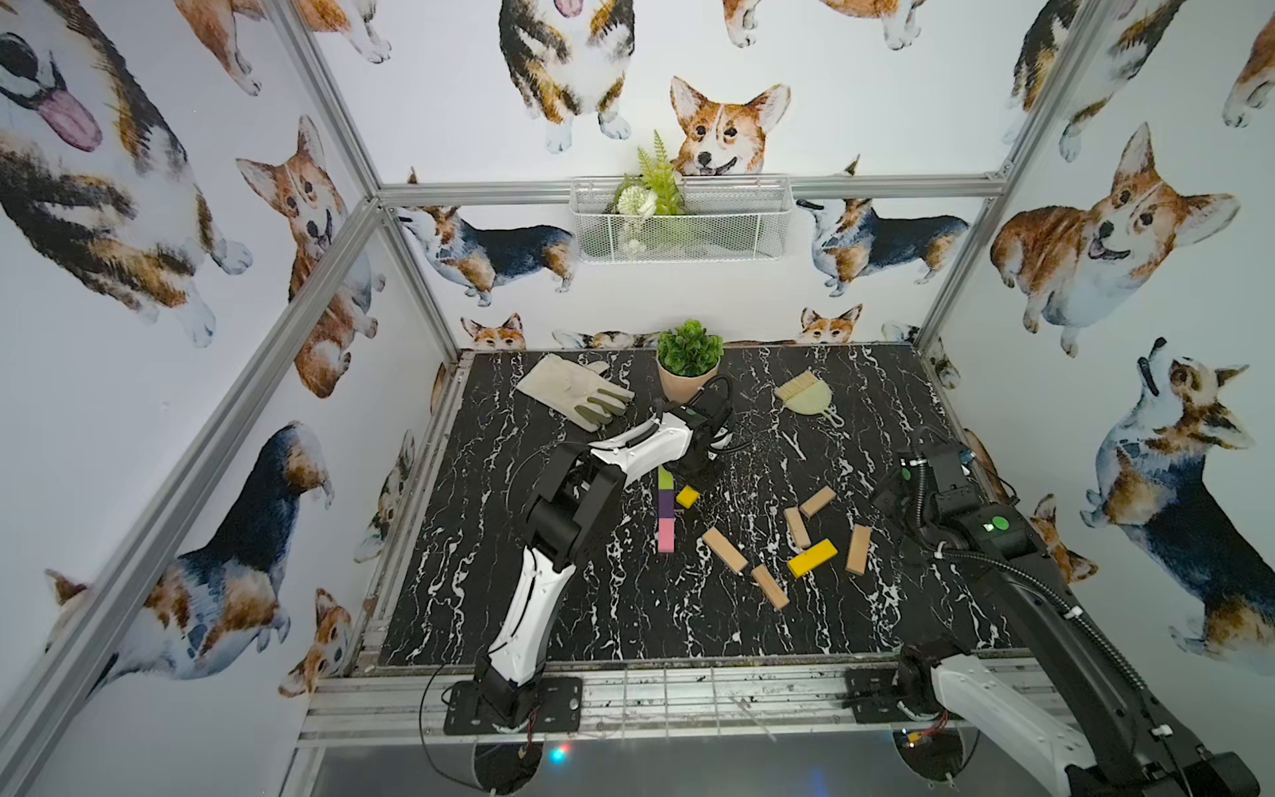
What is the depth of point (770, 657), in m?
0.806
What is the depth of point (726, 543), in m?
0.910
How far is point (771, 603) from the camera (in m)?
0.847
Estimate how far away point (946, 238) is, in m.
1.058
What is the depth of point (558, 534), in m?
0.573
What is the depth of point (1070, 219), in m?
0.833
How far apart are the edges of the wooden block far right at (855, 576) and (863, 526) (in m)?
0.093
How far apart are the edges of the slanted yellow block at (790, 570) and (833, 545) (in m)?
0.092
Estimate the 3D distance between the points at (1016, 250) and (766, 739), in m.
0.972
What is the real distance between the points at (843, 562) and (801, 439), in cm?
27.3
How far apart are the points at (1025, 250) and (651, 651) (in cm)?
99.1
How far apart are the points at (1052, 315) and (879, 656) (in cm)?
66.1
